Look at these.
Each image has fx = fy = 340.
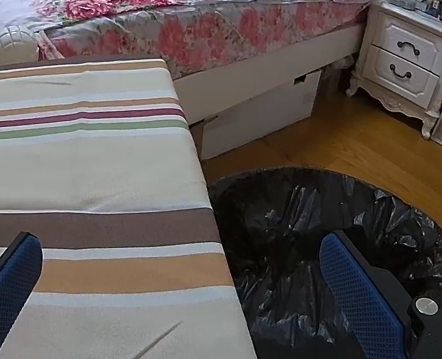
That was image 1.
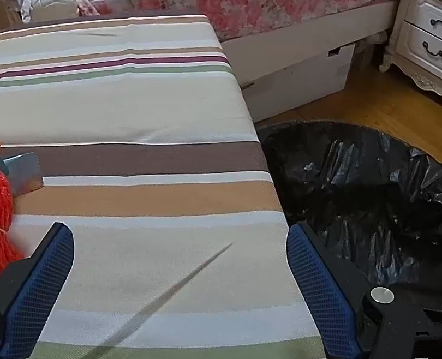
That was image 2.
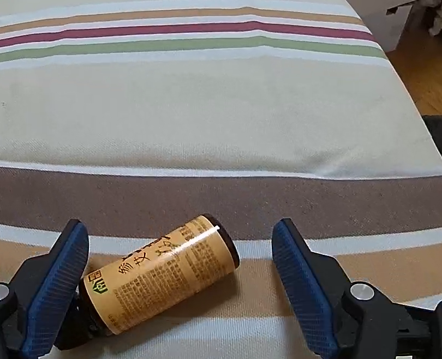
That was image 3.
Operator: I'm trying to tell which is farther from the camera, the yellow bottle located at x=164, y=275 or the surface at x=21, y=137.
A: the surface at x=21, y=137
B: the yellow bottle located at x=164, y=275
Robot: A
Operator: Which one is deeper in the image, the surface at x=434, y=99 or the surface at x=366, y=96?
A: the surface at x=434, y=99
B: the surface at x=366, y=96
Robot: A
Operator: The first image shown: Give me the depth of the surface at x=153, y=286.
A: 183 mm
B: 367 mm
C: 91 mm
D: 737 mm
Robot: A
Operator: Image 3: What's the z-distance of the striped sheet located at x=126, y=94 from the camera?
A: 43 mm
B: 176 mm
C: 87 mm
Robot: B
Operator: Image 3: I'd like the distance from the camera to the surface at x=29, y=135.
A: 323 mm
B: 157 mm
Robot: B
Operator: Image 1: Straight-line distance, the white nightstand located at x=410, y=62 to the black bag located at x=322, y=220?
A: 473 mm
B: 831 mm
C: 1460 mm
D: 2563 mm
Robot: C
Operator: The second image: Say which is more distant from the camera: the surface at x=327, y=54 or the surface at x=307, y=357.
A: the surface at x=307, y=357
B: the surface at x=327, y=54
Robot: B
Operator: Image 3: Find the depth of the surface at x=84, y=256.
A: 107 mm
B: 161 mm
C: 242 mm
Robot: A
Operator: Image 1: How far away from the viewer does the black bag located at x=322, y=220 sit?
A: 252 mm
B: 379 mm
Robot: B
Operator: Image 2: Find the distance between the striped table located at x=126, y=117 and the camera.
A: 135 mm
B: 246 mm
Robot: B
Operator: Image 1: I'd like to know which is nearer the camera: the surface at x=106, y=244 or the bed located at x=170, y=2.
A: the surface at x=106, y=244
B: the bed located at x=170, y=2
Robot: A
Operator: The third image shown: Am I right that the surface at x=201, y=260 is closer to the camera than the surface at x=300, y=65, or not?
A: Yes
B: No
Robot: A
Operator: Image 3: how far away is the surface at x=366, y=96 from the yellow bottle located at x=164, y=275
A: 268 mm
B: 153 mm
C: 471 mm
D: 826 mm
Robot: B
